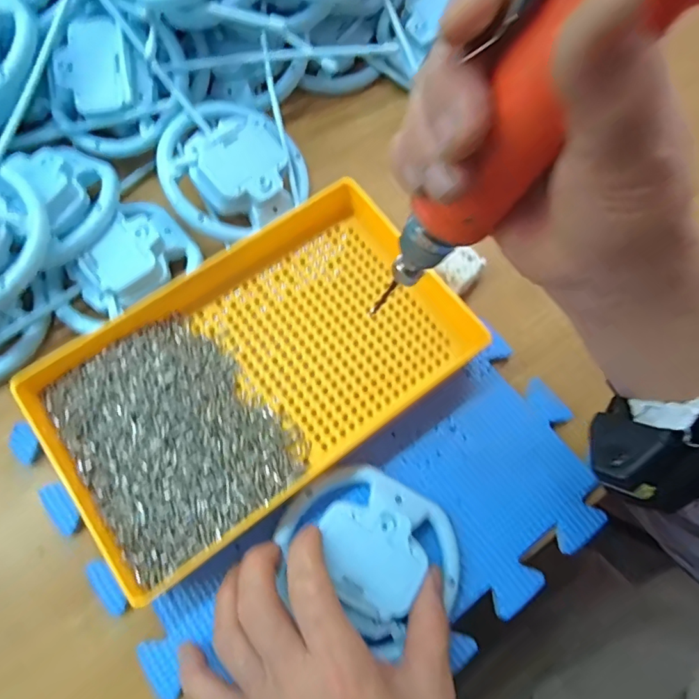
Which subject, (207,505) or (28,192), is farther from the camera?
(28,192)

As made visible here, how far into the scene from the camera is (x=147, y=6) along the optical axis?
31.7 centimetres

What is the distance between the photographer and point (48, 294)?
0.343 metres

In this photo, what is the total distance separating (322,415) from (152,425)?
99 millimetres

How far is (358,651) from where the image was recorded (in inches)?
8.60

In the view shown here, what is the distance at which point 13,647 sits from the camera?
20.99 inches

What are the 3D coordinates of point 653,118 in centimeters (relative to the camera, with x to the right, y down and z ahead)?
(7.6, -5.8, 12.5)

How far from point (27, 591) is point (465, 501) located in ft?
1.804

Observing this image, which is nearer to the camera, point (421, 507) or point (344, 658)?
point (344, 658)

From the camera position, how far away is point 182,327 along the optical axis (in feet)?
1.066

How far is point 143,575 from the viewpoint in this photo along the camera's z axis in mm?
259

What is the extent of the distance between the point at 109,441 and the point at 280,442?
3.83 inches

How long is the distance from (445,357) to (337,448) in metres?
0.092

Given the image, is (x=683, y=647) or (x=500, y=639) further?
(x=500, y=639)

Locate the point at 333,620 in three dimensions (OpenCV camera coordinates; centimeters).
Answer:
(-0.7, 12.3, 22.2)

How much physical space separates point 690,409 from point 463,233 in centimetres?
13.5

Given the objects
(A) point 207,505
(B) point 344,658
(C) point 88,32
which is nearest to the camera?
(B) point 344,658

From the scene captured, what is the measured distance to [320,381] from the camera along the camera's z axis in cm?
31.6

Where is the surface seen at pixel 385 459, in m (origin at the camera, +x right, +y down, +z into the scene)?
(0.023, 0.069, 0.309)

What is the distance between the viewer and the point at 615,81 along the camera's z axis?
0.357 feet

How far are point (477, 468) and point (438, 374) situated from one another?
6.4 centimetres

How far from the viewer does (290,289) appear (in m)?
0.339

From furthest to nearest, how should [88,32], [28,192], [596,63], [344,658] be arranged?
[88,32]
[28,192]
[344,658]
[596,63]
